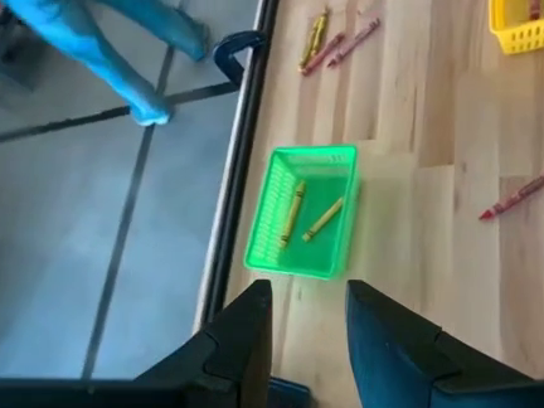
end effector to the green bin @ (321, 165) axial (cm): 39.8
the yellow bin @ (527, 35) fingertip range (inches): 17.6
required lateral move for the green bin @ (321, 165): right
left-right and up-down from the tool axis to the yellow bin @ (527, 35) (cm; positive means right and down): [24.6, -10.1]
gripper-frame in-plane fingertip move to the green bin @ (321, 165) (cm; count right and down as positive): [4.4, 4.1]
